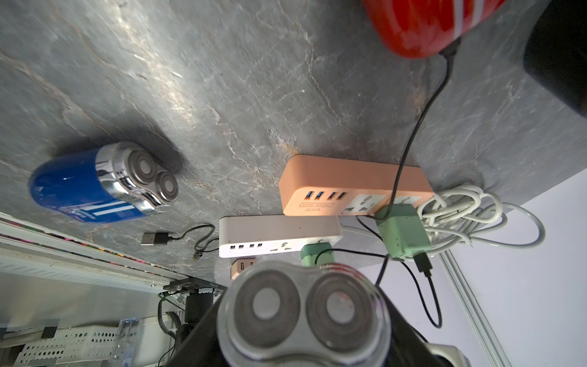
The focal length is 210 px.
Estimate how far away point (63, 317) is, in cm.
50.9
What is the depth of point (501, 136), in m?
0.21
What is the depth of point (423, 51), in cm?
9.1
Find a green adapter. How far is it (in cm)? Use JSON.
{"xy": [402, 231], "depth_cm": 20.1}
